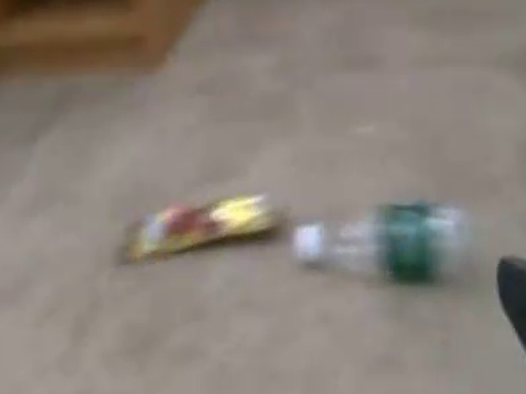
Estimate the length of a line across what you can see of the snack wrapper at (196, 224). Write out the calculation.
True size ≈ 19.7 cm
Edge pixels: (125, 239), (277, 209)
Apparent size = sqrt((277 - 125)^2 + (239 - 209)^2) = 155 px
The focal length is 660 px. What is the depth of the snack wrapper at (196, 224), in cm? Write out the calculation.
Depth = focal length * true size / apparent size = 660 * 19.7 / 155 = 83.9 cm
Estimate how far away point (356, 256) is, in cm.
71.5
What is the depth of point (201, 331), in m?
0.714
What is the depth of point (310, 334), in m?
0.678
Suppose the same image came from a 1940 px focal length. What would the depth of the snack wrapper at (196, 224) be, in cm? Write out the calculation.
Depth = focal length * true size / apparent size = 1940 * 19.7 / 155 = 246.6 cm
